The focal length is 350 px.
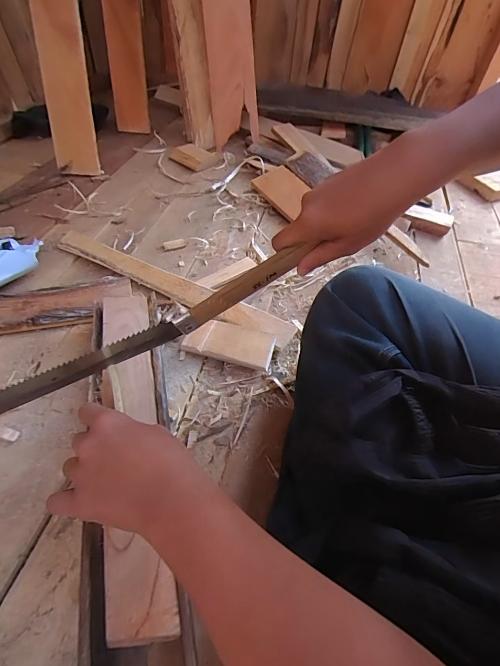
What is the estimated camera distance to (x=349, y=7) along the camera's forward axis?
3.527 feet

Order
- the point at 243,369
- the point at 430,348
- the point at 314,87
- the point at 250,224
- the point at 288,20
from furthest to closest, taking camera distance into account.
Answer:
1. the point at 314,87
2. the point at 288,20
3. the point at 250,224
4. the point at 243,369
5. the point at 430,348

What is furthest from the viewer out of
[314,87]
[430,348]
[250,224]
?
[314,87]

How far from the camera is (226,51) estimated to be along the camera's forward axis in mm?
901

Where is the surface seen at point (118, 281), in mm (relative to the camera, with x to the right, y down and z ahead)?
(-225, -89, 600)

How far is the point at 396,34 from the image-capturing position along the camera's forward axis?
110.2 cm

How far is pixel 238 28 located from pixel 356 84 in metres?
0.51

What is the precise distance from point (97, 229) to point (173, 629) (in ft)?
2.24

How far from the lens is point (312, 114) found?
40.80 inches

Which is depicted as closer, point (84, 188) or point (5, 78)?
point (84, 188)

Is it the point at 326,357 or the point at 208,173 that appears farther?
the point at 208,173

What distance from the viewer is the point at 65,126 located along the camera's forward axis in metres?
0.85

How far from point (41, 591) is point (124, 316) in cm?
31.2

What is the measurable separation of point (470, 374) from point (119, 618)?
0.36 meters

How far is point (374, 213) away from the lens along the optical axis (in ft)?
0.95

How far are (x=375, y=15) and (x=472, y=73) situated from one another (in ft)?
1.21

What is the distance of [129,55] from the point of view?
1.05 m

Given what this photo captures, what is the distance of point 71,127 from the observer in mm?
856

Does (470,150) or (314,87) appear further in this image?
(314,87)

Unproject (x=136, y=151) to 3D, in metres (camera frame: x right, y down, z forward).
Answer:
(-0.316, -0.508, 0.977)

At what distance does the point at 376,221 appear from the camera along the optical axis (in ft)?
0.97

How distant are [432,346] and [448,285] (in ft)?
1.41

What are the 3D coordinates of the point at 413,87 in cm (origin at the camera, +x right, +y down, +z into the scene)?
(55.0, -82.6, 117.5)
